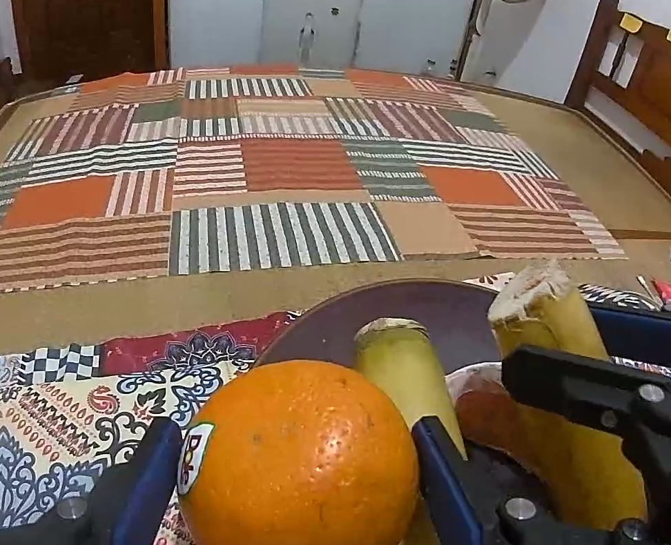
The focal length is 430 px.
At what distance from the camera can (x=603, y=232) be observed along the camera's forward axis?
2.377 feet

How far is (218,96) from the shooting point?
2.838 ft

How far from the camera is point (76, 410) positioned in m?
0.158

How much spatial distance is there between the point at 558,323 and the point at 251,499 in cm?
9.9

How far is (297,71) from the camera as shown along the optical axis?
1047 millimetres

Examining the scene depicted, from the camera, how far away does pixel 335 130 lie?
79.7 cm

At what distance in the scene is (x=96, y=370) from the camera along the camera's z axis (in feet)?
1.198

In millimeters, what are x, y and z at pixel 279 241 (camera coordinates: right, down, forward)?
(-70, -40, 537)

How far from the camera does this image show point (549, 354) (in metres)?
0.108

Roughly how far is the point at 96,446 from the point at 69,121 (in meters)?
0.856

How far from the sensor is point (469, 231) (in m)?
0.621

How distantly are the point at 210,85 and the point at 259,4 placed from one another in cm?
101.4

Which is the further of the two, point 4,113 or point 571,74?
point 571,74

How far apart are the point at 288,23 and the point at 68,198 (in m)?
1.179

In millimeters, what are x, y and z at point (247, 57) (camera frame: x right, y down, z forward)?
(-381, -1002, 1753)

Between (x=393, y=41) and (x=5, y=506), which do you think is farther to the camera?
(x=393, y=41)

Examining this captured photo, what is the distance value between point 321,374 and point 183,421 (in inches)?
3.54

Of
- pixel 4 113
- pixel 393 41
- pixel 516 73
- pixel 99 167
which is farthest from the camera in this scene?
pixel 393 41

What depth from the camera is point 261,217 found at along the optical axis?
566mm

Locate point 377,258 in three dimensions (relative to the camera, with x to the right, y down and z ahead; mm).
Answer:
(54, -18, 541)

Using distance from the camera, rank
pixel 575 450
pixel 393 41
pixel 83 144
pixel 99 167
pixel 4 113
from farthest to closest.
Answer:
pixel 393 41
pixel 4 113
pixel 83 144
pixel 99 167
pixel 575 450

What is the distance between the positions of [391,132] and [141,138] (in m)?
0.483
